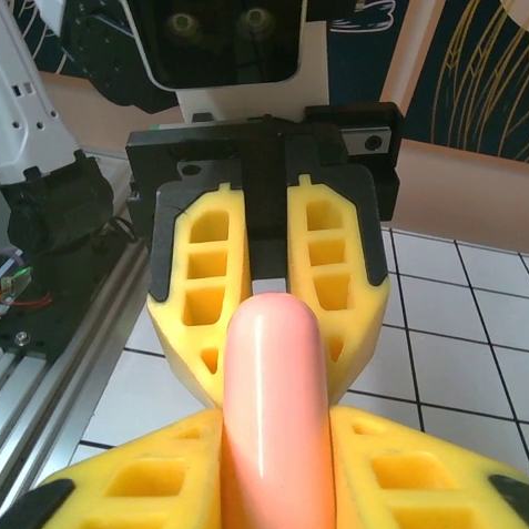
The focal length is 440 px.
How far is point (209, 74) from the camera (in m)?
0.120
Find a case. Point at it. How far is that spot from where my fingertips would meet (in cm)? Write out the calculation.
Where the fingertips would meet: pixel (276, 432), depth ≈ 9.3 cm
Case: pixel (276, 410), depth ≈ 8.0 cm
Ahead = object depth - fingertip depth = 8.0 - 9.3 = -1.3 cm
Right of the fingertips ≈ 0.0 cm
Down from the fingertips ≈ -0.9 cm
Total distance = √(ahead² + right² + down²) = √((-1.3)² + 0.0² + (-0.9)²) = 1.6 cm
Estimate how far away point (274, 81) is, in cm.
12.4
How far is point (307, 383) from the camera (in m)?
0.084
